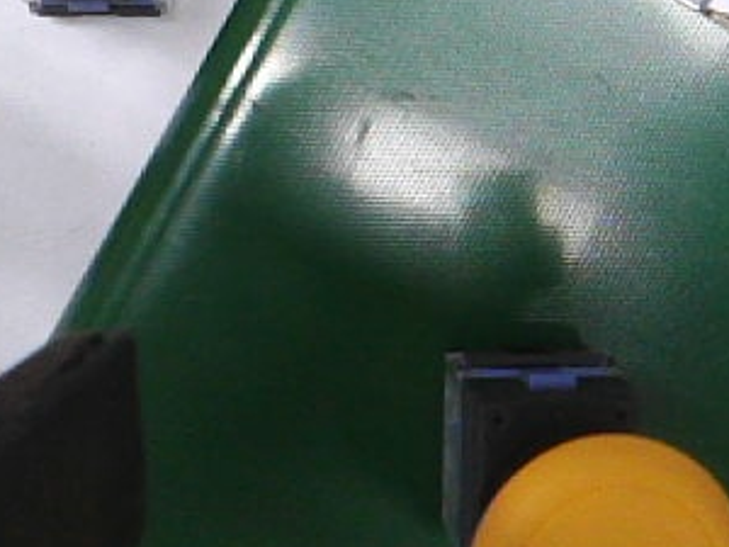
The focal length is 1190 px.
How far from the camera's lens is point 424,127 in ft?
0.73

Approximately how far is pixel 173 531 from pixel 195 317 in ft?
0.13

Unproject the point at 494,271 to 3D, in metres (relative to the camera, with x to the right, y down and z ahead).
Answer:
(0.025, 0.000, 0.227)

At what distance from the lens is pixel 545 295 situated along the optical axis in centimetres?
22.8

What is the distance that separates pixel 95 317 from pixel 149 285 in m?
0.01

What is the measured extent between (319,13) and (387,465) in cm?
8.6

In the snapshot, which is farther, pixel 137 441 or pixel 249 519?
pixel 249 519

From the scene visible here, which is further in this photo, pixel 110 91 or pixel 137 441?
pixel 110 91

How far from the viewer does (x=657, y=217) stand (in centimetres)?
22.7

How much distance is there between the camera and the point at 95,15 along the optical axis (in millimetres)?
285

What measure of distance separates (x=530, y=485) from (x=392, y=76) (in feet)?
0.30

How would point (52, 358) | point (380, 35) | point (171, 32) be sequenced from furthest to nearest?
point (171, 32) → point (380, 35) → point (52, 358)

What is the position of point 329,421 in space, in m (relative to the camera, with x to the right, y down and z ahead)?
(-0.006, 0.027, 0.230)

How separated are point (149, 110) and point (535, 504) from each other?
0.553ft

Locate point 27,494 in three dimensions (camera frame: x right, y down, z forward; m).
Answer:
(-0.024, 0.015, 0.092)

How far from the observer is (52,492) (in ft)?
0.32

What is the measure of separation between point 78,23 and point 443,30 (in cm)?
10.6

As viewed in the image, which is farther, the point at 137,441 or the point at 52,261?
the point at 52,261

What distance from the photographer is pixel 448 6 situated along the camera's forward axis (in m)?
0.22

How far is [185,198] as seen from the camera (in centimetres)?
22.4

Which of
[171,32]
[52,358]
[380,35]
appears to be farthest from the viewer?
[171,32]

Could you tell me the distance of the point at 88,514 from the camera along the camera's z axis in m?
0.10

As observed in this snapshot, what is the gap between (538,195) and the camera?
22.5cm
